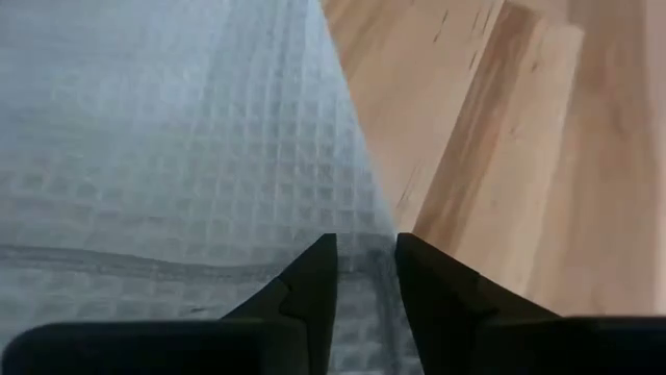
teleop check: sideways distance from claw to the cloth seen at (208,156)? (in cm)
=> Left: 5.7 centimeters
how far ahead of the gripper tips is the cloth seen at (208,156) along its axis
(in cm)
=> 2.0 centimeters
